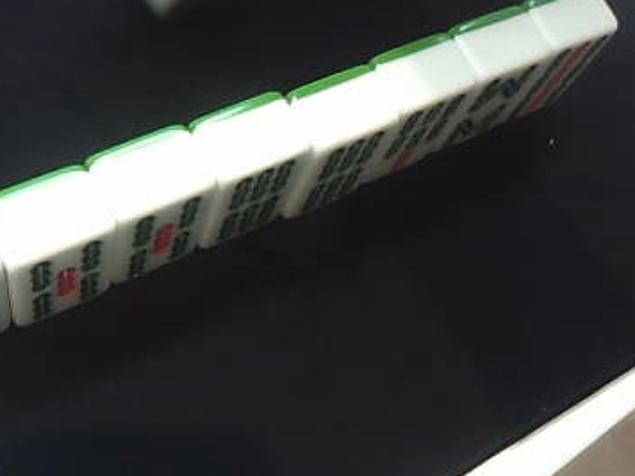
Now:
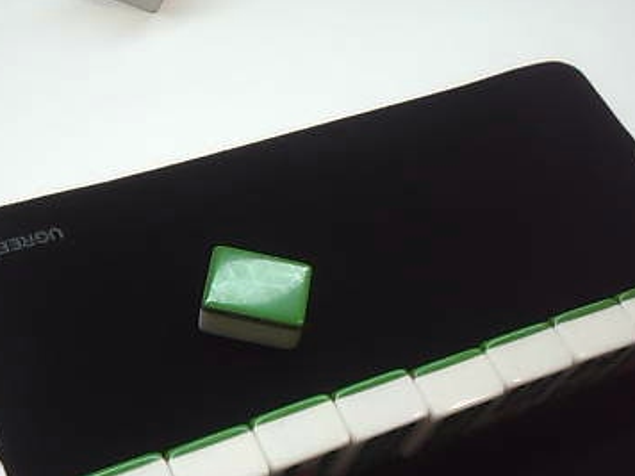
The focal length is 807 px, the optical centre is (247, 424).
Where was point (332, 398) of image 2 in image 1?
[189, 130]
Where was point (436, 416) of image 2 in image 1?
[319, 151]
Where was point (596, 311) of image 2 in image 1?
[502, 20]
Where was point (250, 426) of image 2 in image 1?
[85, 167]
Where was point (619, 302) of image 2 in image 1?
[528, 10]
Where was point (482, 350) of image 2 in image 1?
[371, 66]
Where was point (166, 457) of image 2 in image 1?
out of view
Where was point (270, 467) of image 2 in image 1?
[115, 220]
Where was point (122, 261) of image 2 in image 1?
out of view
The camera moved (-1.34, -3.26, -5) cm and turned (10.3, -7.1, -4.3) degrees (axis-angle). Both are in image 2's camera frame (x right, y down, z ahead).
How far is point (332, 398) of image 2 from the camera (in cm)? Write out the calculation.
Same point in image 1: (189, 130)
Lens distortion: small
Without the rotation = (189, 130) rotated by (-10.3, 7.1, 4.3) degrees = (306, 286)
Shift in y = 286 - 398 = -112 px
Pixels from centre = 286 - 424 = -138 px
Depth = (focal length * move down - pixels from centre * move ahead) / shift = (807 * (-3.26) - (-138) * (-5)) / (-112) = (-2630.82 - 690) / (-112) = -3320.82 / (-112) = 29.7 cm
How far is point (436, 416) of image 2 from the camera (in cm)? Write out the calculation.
Same point in image 1: (319, 151)
Lens distortion: small
Without the rotation = (319, 151) rotated by (-10.3, 7.1, 4.3) degrees = (431, 311)
Shift in y = 311 - 416 = -105 px
Pixels from centre = 311 - 424 = -113 px
Depth = (focal length * move down - pixels from centre * move ahead) / shift = (807 * (-3.26) - (-113) * (-5)) / (-105) = (-2630.82 - 565) / (-105) = -3195.82 / (-105) = 30.4 cm
